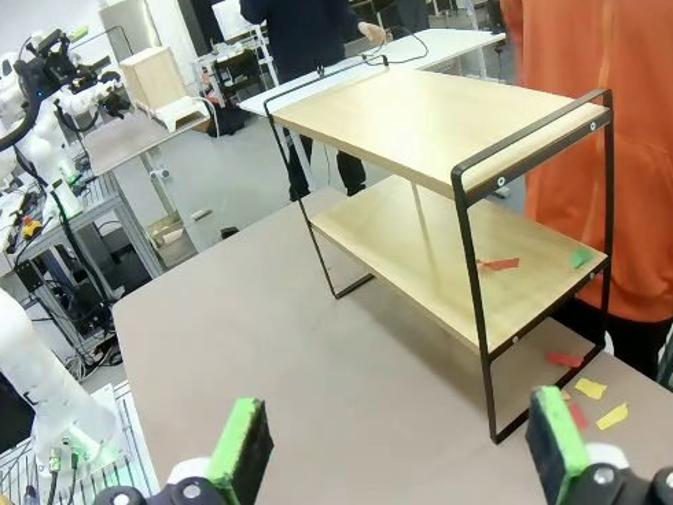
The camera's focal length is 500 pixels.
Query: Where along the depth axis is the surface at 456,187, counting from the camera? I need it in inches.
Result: That's 13.7in.
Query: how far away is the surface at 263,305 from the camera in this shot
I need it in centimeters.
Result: Maybe 94.1cm.
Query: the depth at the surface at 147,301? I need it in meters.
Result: Looks like 1.127m.
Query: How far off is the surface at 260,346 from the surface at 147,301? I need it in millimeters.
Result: Estimated: 424mm.
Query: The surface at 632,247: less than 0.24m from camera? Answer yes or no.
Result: no
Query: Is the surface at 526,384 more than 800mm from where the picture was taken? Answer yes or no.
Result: no
